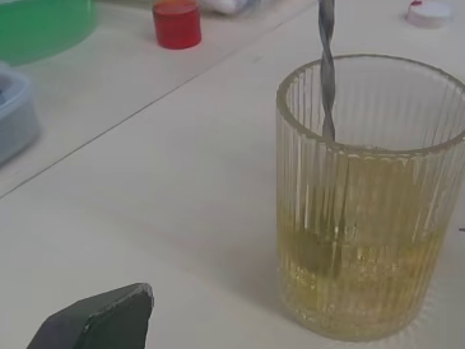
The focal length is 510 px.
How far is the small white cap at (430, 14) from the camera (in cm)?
44.0
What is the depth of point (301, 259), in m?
0.191
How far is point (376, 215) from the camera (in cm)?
16.5
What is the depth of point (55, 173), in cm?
29.4
